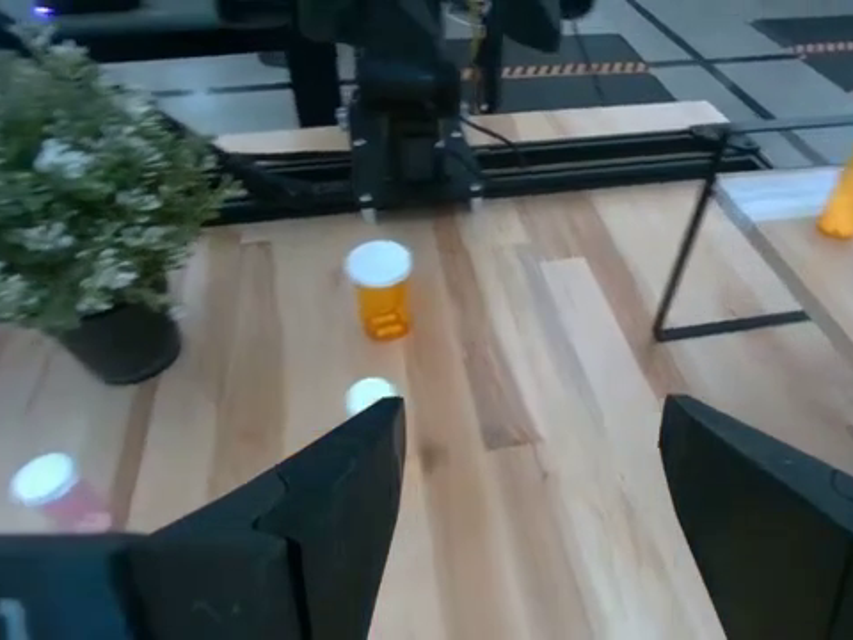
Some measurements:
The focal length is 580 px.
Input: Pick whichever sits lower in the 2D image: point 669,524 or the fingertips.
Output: point 669,524
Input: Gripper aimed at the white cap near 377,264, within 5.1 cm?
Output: no
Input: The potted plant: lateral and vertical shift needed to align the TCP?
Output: 23.0 cm left; 1.4 cm up
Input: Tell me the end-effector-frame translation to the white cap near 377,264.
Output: 8.9 cm left; 5.1 cm down; 31.1 cm forward
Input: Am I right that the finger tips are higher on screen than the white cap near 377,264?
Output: no
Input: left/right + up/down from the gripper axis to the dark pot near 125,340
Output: 25.1 cm left; 8.9 cm down
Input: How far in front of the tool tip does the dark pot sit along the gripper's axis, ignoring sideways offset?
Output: 25.7 cm
